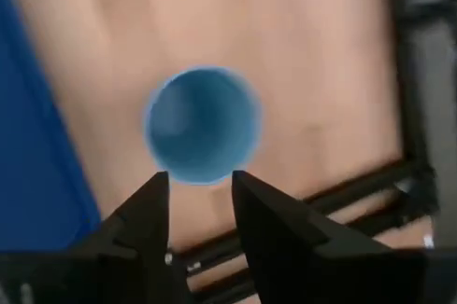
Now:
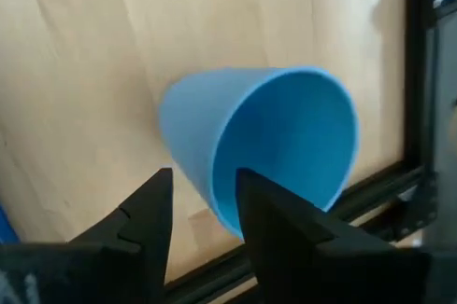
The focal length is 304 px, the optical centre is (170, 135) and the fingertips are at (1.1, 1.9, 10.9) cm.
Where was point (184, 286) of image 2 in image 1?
[203, 249]
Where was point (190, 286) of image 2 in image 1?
[208, 249]
